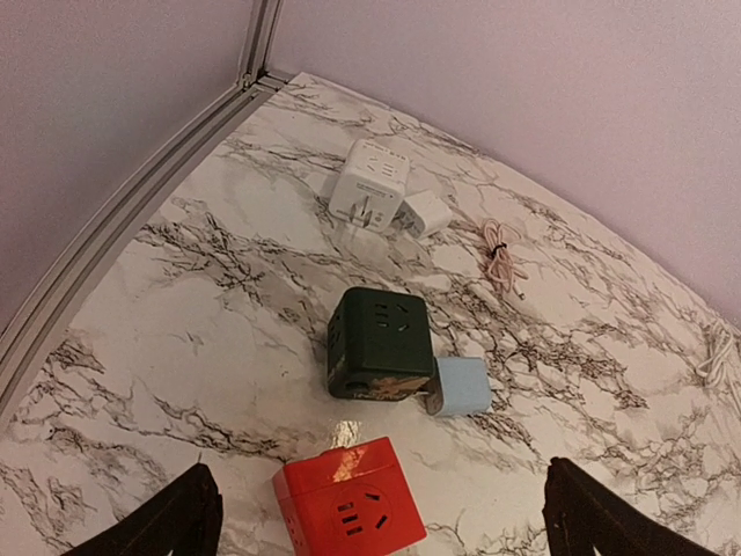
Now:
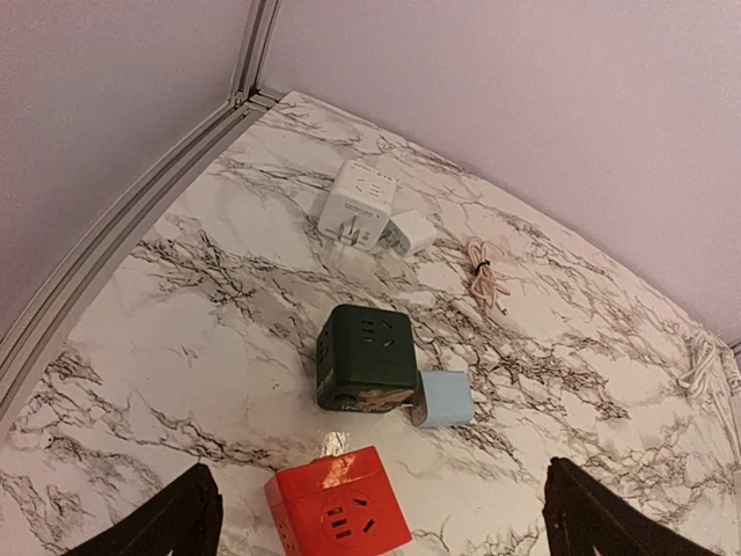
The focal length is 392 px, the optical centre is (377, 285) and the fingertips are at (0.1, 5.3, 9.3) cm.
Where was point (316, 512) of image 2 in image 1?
[326, 507]
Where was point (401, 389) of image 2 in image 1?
[416, 377]
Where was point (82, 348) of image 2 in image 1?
[84, 335]
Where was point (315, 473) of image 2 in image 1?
[325, 466]
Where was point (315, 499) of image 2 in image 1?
[325, 494]
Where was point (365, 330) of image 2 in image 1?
[378, 314]
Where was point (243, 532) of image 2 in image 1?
[250, 526]
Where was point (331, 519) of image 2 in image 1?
[342, 515]
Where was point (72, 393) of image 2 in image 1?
[74, 382]
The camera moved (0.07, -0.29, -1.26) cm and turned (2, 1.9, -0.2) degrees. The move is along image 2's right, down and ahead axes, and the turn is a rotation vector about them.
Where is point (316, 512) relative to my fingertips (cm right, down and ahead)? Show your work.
Match in image 1: (326, 507)
Lens distortion: too large to triangulate
Estimated depth ≈ 17.1 cm
Right of the camera ≈ -3.0 cm
Down from the camera ≈ 11.3 cm
Offset = (right, down, depth) − fingertips = (-3.0, 11.3, 17.1) − (0.1, 5.3, 9.3) = (-3.1, 6.0, 7.8) cm
Would closing now pinch that exact spot? no
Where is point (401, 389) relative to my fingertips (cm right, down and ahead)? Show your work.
Match in image 1: (416, 377)
Lens distortion: small
With the camera's turn undone = (416, 377) rotated by (-2, -1.9, 0.2) degrees = (403, 391)
Shift in x = 403 − 401 = 2 px, too small to triangulate
Estimated depth ≈ 24.1 cm
Right of the camera = (x − centre x) × depth / focal length = (401 − 377) × 24.1 / 392 = 1.5 cm
Down from the camera = (y − centre y) × depth / focal length = (389 − 285) × 24.1 / 392 = 6.4 cm
Offset = (right, down, depth) − fingertips = (1.5, 6.4, 24.1) − (0.1, 5.3, 9.3) = (1.4, 1.1, 14.8) cm
Would closing now pinch that exact spot? no
